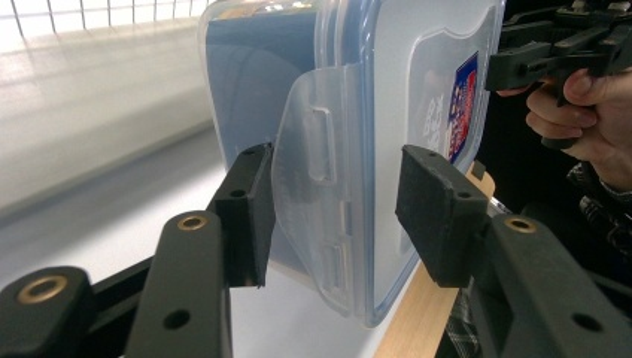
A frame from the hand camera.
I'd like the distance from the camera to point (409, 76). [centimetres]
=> 12.5
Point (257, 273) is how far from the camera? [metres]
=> 0.085
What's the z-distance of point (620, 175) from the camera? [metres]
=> 0.275
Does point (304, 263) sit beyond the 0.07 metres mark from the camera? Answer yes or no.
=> yes
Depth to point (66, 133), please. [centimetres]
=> 24.4
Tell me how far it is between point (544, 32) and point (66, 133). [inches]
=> 14.3
